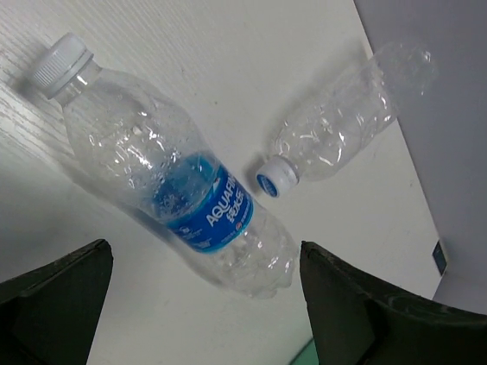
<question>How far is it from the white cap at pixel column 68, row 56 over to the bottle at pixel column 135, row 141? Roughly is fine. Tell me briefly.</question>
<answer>~54mm</answer>
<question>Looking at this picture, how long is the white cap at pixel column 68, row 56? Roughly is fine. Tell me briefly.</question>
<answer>About 31mm.</answer>
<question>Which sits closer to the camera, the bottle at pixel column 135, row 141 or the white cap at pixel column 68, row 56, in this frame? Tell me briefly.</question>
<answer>the white cap</answer>
